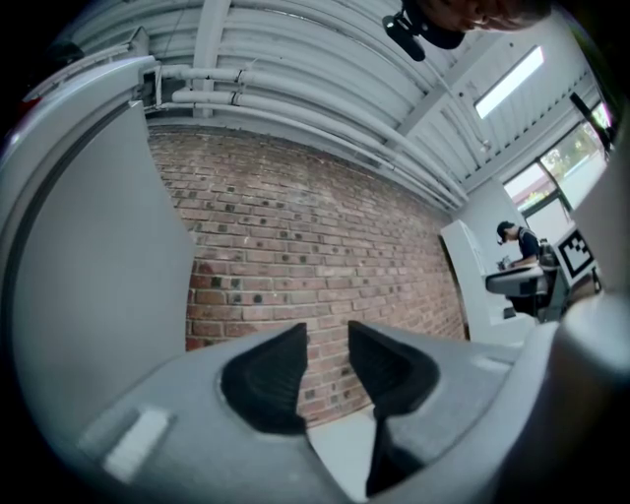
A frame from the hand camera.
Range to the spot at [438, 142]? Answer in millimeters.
Around 1347 millimeters.

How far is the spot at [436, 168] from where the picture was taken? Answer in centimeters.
Around 131.1 centimeters.

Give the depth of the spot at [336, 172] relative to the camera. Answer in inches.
Around 42.6 inches.

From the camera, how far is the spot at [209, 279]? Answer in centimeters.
Around 47.5 centimeters.

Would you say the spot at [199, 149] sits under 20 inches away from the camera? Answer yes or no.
No.

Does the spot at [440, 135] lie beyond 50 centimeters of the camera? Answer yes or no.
Yes.

